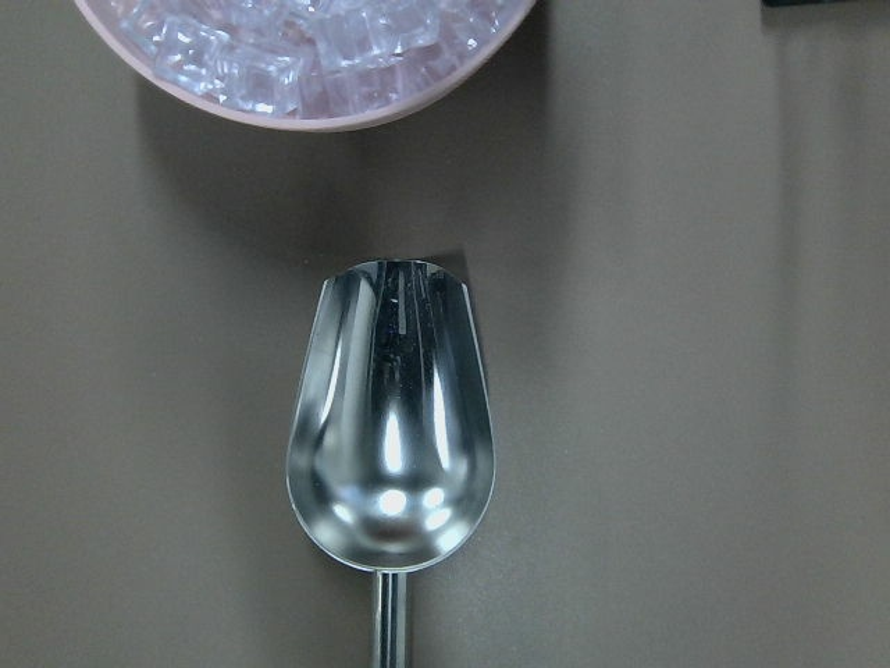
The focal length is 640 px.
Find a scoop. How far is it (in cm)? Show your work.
Location: (391, 452)
Endpoints: (287, 464), (494, 464)
Size in the image = 494 - 287 = 207 px
Real size ≈ 9.7 cm
Distance = focal length × real size / size in the image = 640 × 9.7 / 207 = 30.0 cm
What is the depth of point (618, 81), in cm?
32.1
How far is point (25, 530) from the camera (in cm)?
33.8
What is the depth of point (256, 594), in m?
0.338
